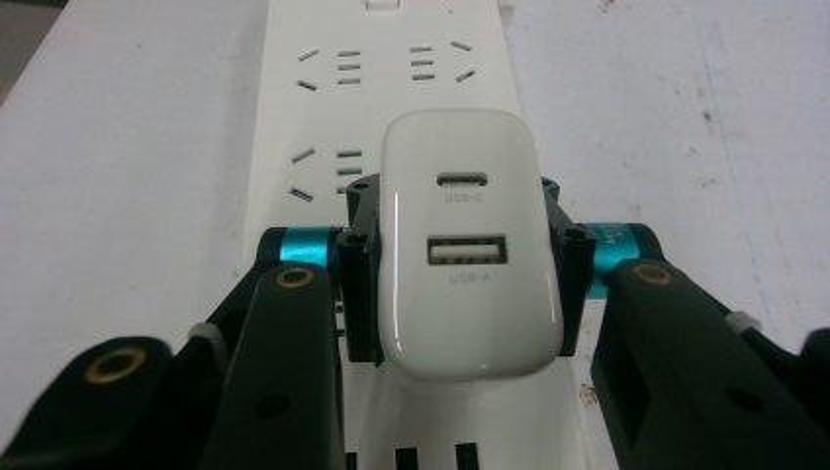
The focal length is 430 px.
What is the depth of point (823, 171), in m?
0.163
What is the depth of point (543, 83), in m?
0.181
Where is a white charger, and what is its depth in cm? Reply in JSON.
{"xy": [468, 290], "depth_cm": 7.9}
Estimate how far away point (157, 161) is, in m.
0.167
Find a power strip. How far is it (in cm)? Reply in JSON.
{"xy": [370, 61], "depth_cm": 14.7}
